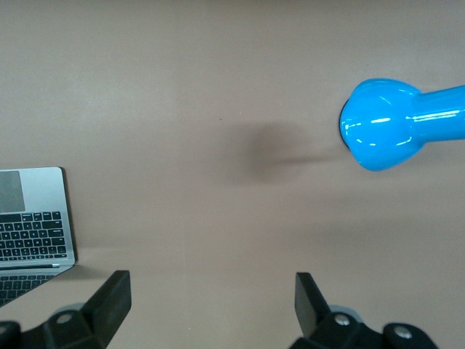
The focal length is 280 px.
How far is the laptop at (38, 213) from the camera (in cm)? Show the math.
Physical span ~ 22.7 cm
Edge pixels: (38, 168), (38, 285)
Apparent span = 285 - 168 = 117 px
Depth = focal length * physical span / apparent span = 280 * 22.7 / 117 = 54.3 cm
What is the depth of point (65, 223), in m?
0.580
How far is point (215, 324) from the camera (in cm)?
62.7
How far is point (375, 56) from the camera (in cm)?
55.0
